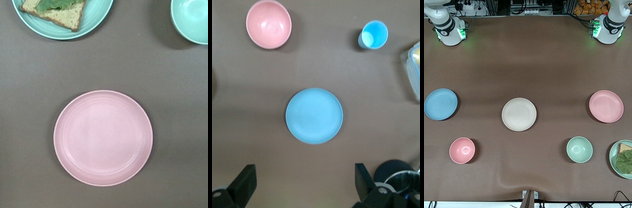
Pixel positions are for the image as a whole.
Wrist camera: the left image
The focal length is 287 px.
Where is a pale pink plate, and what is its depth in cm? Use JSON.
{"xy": [103, 138], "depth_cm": 59.8}
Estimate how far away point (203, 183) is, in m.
0.604
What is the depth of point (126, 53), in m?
0.567
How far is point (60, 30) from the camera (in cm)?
55.6
